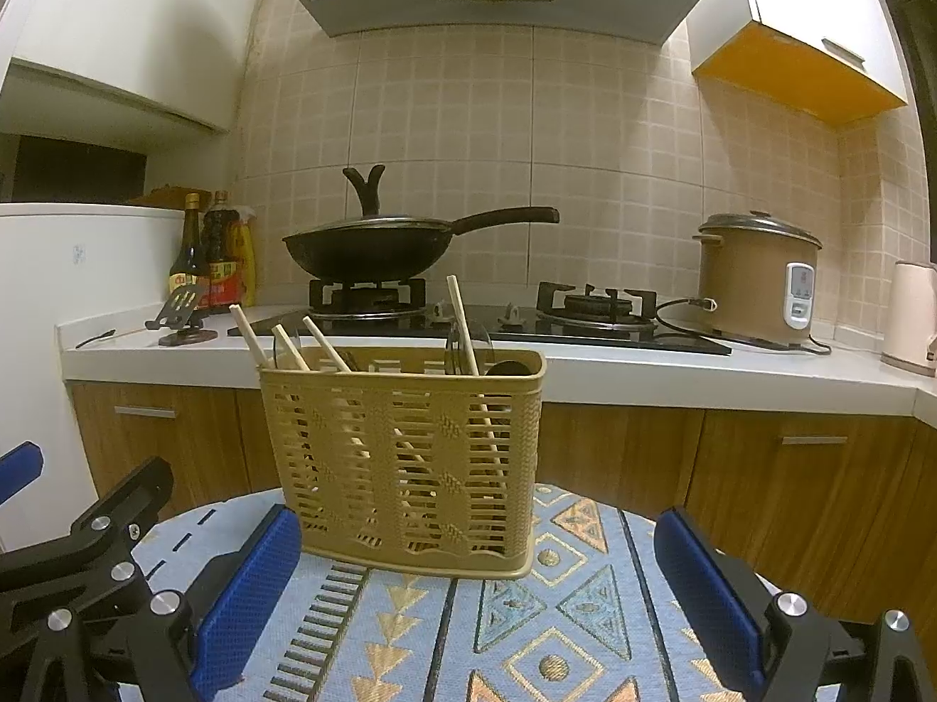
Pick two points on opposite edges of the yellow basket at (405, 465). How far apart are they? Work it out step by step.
Actual span ~ 15.9 cm
Edge pixels: (397, 569), (402, 348)
Span in the image = sqrt((402 - 397)**2 + (569 - 348)**2) = 221 px
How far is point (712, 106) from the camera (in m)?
0.85
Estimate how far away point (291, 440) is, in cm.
27.4
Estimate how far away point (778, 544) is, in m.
0.56
